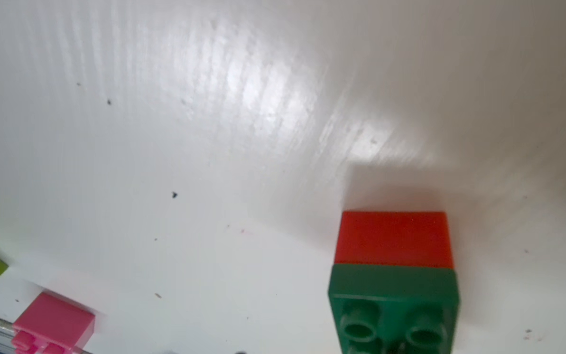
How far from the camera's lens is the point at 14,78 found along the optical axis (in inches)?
4.02

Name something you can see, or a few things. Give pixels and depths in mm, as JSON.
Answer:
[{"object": "red brick", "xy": [394, 237], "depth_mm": 89}, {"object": "dark green brick", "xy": [394, 309], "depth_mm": 76}]

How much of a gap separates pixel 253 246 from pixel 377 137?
0.206 ft

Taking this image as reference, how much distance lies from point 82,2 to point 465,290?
0.466 ft

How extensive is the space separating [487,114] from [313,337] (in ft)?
0.408

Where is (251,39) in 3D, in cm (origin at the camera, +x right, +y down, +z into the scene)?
(-0.7, -3.0, 7.8)

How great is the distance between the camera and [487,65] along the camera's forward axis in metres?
0.069

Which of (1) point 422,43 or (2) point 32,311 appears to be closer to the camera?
(1) point 422,43

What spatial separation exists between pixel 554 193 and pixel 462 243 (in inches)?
1.12

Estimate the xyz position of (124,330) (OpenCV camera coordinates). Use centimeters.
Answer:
(-9.5, 8.7, 19.9)

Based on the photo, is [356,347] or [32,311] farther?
[32,311]

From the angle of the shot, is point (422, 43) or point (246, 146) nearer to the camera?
point (422, 43)

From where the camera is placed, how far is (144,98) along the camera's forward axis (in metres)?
0.095

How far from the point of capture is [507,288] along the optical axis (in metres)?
0.106

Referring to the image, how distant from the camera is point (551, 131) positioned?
0.239 feet

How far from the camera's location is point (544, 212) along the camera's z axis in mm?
86

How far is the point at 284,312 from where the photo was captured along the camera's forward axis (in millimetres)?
146

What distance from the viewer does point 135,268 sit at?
0.497ft
